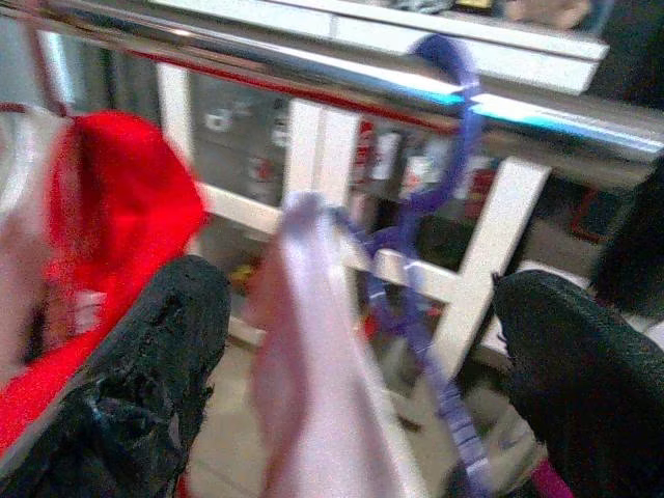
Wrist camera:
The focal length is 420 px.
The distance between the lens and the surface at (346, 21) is 60.4 centimeters.
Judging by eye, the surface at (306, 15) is 62.4 centimeters from the camera.
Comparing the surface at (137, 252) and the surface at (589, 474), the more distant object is the surface at (137, 252).
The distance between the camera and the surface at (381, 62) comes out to 11.8 centimeters.
